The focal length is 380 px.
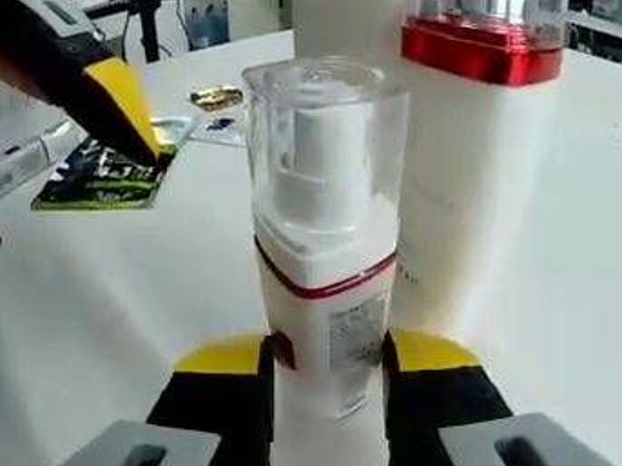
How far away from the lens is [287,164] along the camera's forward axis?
0.224 feet

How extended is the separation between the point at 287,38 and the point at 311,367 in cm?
73.2

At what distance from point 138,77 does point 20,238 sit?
0.405 metres

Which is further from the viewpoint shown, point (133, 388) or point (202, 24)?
point (202, 24)

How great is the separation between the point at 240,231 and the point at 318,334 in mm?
149

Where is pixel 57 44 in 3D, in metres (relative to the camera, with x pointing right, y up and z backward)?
(-0.106, 0.071, -0.118)

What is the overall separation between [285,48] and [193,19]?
11.658 feet

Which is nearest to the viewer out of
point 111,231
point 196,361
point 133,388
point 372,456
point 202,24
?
point 196,361

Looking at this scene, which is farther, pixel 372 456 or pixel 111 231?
pixel 111 231

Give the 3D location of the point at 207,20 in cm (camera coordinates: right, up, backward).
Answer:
(-109.5, 212.7, -339.0)

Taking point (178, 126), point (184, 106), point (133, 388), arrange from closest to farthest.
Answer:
1. point (133, 388)
2. point (178, 126)
3. point (184, 106)

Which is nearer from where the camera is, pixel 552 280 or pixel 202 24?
pixel 552 280

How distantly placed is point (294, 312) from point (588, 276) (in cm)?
18.5

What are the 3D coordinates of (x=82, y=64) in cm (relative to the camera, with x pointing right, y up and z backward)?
(-9.1, 6.1, -12.0)

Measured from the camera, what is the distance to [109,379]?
146mm

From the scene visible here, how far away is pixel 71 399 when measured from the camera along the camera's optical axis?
135 millimetres

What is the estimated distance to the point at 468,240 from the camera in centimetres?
9.8

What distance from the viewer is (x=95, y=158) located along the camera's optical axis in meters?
0.299

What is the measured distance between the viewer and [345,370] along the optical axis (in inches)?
3.95

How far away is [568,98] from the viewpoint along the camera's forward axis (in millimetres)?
410

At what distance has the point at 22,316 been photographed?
0.167m

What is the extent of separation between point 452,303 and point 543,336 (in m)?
0.081

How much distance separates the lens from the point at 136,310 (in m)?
0.178
